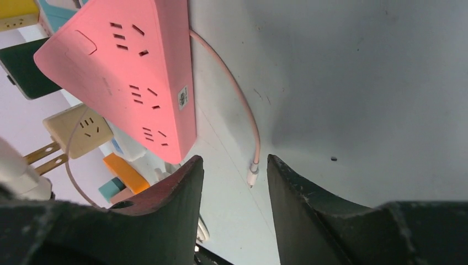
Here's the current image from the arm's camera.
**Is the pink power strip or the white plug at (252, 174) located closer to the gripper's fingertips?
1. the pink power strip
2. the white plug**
2.

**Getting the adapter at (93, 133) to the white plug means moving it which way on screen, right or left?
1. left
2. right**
2.

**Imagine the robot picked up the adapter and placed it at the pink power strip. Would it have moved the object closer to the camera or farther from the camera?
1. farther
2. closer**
2.

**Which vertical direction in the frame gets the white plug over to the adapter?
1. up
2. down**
1.

